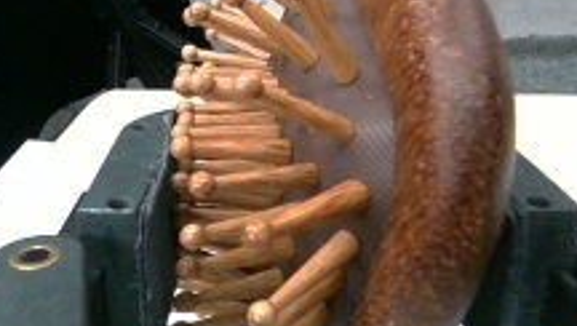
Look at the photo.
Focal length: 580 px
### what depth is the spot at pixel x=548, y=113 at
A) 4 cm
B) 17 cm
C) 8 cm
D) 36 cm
D

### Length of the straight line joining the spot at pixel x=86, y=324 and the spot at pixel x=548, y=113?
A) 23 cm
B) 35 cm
B

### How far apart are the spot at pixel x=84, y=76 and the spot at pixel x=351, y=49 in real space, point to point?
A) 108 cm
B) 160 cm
B

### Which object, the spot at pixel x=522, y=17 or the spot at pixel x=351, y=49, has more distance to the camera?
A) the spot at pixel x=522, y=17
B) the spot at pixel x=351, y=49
A

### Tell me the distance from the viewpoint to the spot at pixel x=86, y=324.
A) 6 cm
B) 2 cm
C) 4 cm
A

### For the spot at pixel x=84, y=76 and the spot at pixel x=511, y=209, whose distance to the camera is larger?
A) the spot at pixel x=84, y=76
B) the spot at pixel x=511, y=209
A

